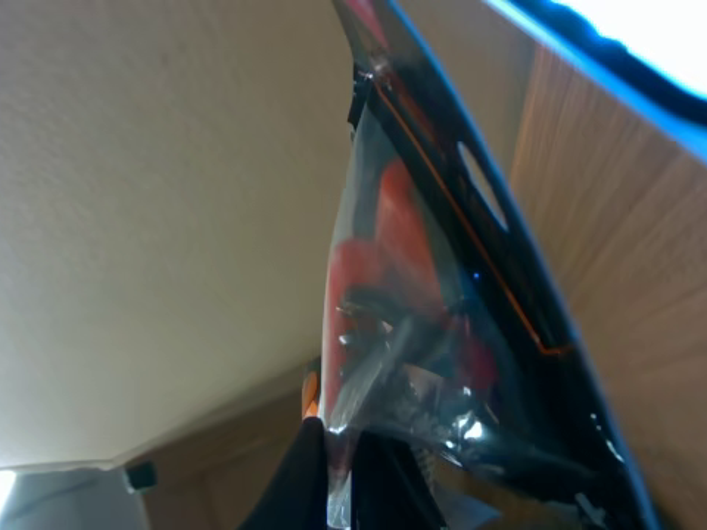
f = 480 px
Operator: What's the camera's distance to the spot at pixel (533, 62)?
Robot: Approx. 27.0 centimeters
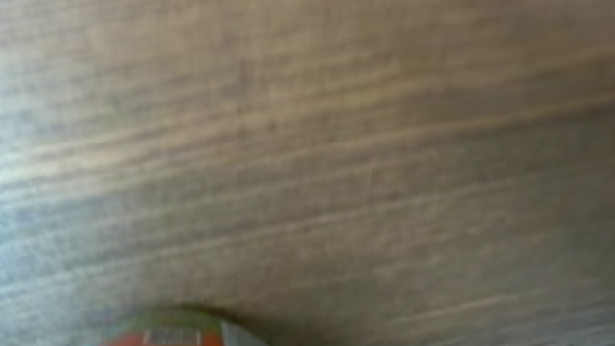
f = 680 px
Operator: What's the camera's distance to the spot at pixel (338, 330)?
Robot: Approx. 17.8 centimeters
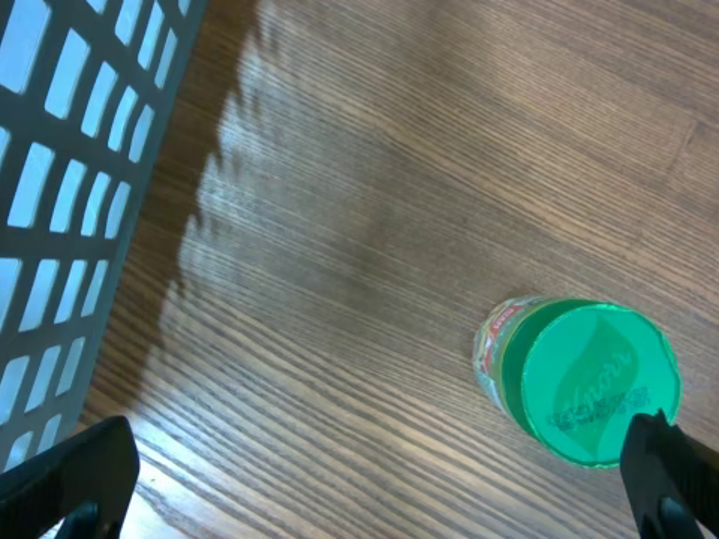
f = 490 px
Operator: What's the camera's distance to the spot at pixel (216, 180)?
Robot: Approx. 27.7 centimeters
